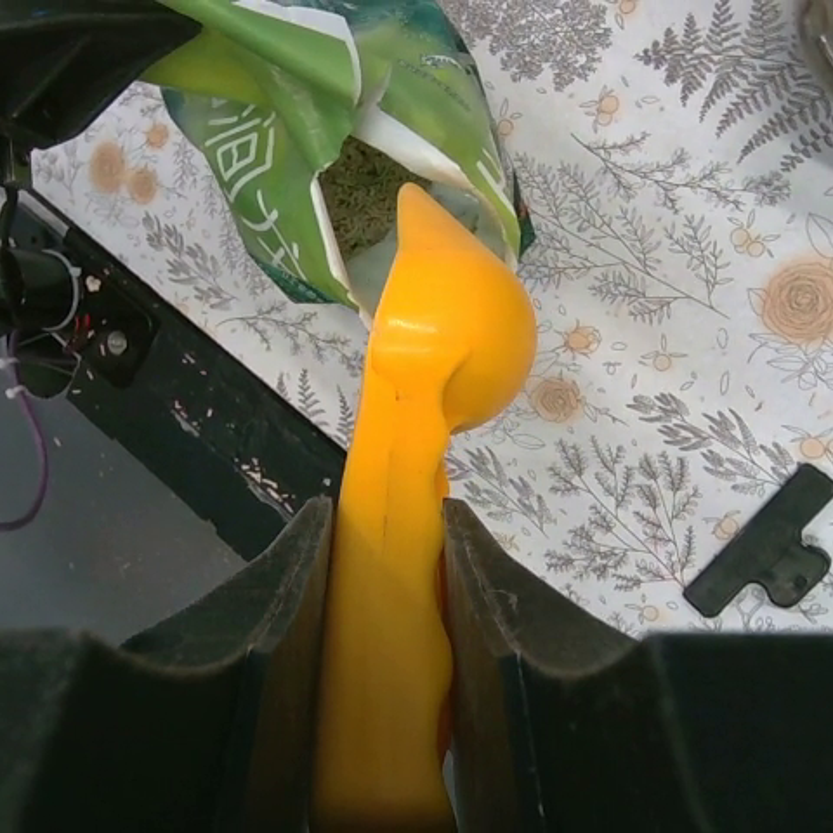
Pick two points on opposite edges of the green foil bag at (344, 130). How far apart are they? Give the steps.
Physical size ≈ 12.4 cm
Edge pixels: (217, 179), (479, 80)
Size in pixels = √((479 - 217)² + (179 - 80)²) = 280 px
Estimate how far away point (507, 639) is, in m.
0.074
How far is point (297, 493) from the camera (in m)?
0.501
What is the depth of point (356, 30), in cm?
29.3
